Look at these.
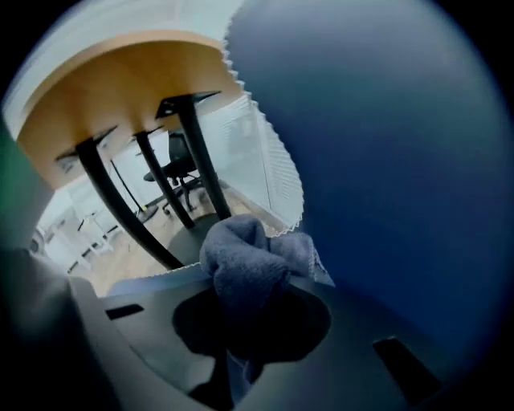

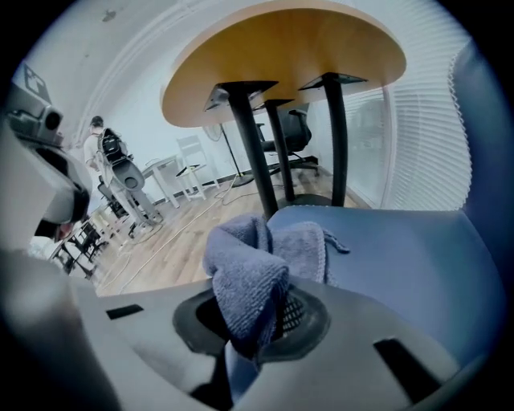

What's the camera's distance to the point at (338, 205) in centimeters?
It's roughly 60.9 cm from the lens.
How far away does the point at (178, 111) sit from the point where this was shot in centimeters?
28.4 cm, roughly.
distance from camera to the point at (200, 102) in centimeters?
Maybe 29.2 cm.
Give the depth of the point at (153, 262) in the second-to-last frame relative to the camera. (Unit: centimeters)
The camera is 66.8 cm from the point at (153, 262) in the second-to-last frame.
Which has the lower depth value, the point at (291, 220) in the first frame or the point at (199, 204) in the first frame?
The point at (291, 220) in the first frame is closest.
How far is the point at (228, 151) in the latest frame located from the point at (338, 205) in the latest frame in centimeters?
The distance is about 164.5 cm.
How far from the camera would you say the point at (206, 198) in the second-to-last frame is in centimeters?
Depth: 119.7 cm.
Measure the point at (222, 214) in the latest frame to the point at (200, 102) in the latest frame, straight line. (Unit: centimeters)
The distance is about 92.2 cm.
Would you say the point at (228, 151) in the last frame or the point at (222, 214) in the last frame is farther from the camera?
That would be the point at (228, 151) in the last frame.
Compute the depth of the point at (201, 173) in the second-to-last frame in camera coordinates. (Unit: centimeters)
Roughly 50.4 cm.
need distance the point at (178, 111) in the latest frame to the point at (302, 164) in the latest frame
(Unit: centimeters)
Roughly 123.8 cm in a straight line.
